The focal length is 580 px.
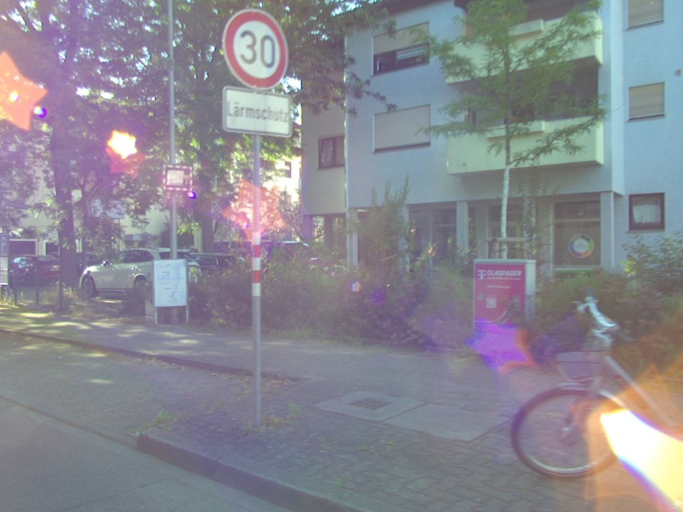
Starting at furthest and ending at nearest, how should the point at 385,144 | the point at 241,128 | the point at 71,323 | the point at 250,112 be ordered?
1. the point at 385,144
2. the point at 241,128
3. the point at 71,323
4. the point at 250,112

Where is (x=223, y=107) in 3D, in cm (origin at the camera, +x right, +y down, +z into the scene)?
(-86, -105, 416)

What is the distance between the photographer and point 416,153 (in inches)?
790

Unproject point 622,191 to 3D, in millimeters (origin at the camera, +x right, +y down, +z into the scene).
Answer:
(8586, -1946, 18571)

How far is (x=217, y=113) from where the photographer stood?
401 cm

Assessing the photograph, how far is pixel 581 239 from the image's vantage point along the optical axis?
63.1ft

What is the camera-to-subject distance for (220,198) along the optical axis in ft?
53.4

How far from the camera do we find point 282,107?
4.56 meters

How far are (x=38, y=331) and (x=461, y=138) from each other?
1298 centimetres

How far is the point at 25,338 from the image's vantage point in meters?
10.0

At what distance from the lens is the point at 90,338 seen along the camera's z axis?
9203mm

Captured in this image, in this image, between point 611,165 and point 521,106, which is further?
point 611,165

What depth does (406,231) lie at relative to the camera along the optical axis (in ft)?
37.7

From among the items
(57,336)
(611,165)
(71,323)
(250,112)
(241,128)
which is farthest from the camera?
(241,128)

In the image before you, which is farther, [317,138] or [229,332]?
[317,138]

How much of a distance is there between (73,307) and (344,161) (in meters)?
11.2

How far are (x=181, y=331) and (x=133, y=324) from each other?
1.88 meters

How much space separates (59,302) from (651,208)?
58.0ft

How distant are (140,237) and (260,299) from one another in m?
5.47

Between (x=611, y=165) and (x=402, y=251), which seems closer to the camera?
(x=402, y=251)

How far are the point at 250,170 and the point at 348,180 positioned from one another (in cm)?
437

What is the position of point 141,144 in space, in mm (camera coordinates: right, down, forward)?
(-4028, -2187, 11438)

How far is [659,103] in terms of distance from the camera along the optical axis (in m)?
18.0
